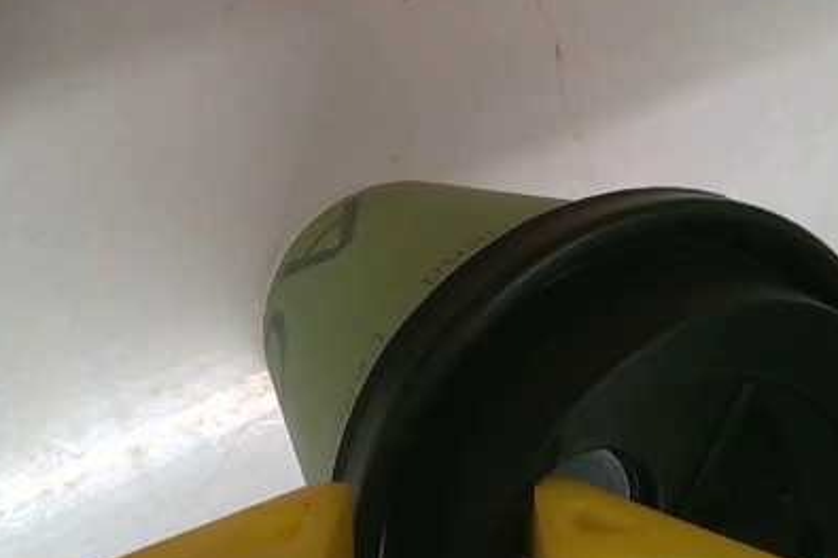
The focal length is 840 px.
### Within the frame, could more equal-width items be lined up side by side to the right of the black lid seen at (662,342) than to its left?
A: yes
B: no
B

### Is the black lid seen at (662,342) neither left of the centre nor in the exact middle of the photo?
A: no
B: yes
B

